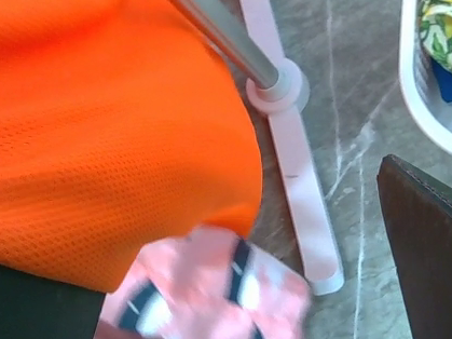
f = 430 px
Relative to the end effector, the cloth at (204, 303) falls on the left.
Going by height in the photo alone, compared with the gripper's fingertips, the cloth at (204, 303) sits lower.
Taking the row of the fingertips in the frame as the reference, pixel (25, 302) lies below it.
